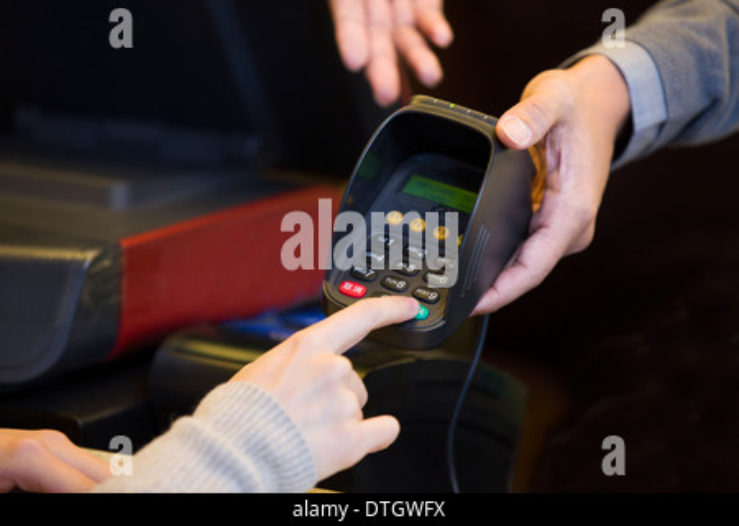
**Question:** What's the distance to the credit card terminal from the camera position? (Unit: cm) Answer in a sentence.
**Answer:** The estimated depth of the credit card terminal from the camera is 86.7 centimeters.

